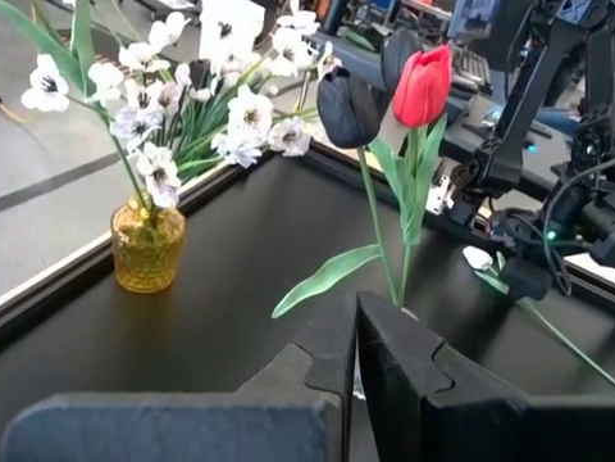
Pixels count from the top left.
1. Not the length, the width: how wide is the dark tulip @ 347,109? In inches, please.
about 1.3 in
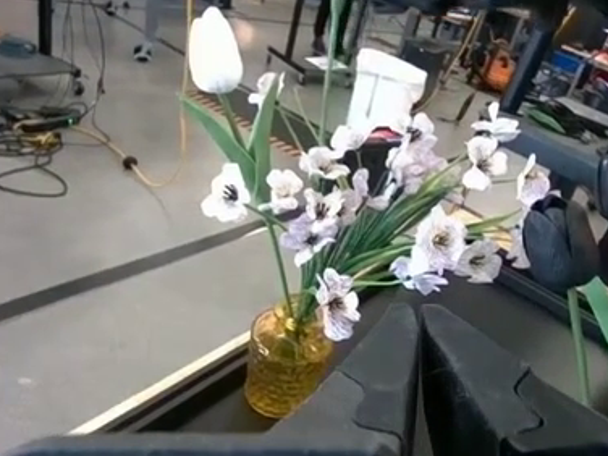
2. Not the length, the width: how wide is the white tulip @ 214,54? In inches, please.
about 1.2 in
